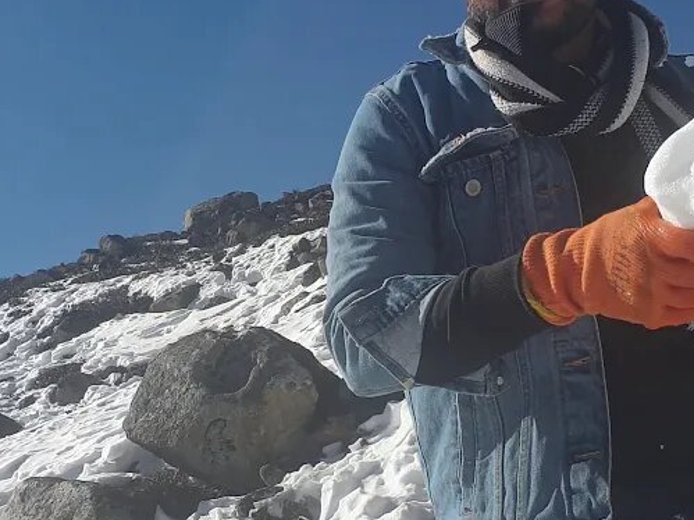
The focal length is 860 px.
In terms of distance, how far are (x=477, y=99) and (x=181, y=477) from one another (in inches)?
244

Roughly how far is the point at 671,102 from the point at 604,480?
0.89 m

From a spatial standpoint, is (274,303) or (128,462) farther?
(274,303)

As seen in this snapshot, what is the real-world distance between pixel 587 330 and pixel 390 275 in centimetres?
43

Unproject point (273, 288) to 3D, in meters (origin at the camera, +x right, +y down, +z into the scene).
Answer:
(-1.55, 0.63, 17.78)

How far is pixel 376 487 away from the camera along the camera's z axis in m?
5.78

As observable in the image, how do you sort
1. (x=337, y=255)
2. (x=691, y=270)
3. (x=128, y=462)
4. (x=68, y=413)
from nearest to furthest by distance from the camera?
(x=691, y=270) < (x=337, y=255) < (x=128, y=462) < (x=68, y=413)

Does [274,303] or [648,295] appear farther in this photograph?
[274,303]

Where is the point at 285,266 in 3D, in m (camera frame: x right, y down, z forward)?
(-1.47, 0.19, 20.40)

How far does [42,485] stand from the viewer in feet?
24.2

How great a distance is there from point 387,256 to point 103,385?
49.5ft

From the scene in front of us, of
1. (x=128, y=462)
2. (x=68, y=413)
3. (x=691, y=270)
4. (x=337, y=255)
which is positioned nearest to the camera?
(x=691, y=270)

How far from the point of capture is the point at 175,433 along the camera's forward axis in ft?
25.4

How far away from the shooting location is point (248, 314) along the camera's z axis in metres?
16.0

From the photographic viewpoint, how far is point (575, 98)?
6.23 ft

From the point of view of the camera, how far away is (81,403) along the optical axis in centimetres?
1483

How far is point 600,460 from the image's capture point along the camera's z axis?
1.68 metres

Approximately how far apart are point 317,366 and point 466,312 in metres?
6.58

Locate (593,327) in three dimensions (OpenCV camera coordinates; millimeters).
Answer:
(497, 141, 1761)

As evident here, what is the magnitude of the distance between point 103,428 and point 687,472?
9.21 meters

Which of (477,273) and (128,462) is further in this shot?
(128,462)

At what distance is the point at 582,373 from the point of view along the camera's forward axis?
172 cm

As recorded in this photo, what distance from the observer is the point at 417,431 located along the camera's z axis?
1.97 m
